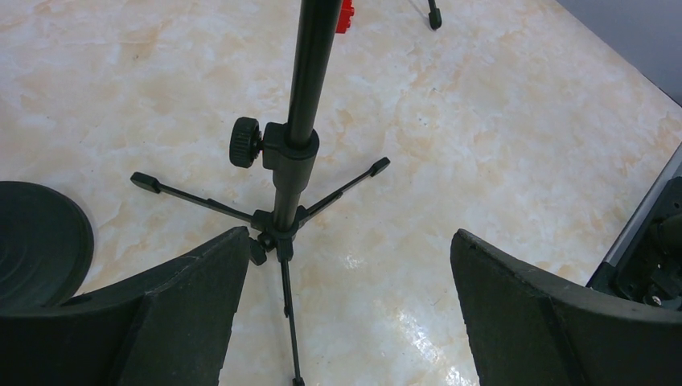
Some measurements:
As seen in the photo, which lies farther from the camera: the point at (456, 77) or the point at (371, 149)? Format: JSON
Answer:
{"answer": "point at (456, 77)"}
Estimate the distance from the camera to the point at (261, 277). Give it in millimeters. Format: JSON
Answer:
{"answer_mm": 270}
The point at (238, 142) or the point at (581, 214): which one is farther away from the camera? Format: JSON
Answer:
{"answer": "point at (581, 214)"}
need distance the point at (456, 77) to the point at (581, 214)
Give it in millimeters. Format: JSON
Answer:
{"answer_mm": 204}
